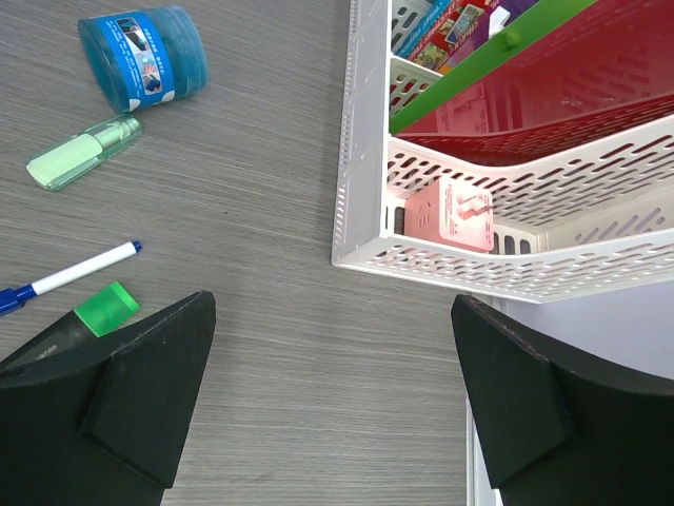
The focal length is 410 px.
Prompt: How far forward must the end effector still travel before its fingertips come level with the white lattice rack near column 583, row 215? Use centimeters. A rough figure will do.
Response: 22 cm

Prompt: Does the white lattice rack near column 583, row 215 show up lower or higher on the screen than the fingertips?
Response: Higher

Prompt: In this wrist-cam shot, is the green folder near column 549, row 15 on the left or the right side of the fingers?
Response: Right

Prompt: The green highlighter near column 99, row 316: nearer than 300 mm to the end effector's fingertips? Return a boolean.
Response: True

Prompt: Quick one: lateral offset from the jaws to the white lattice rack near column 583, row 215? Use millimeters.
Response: Right 253 mm

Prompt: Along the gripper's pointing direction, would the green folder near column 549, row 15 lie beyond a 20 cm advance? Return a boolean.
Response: False

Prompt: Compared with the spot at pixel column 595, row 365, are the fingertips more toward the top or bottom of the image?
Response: Top

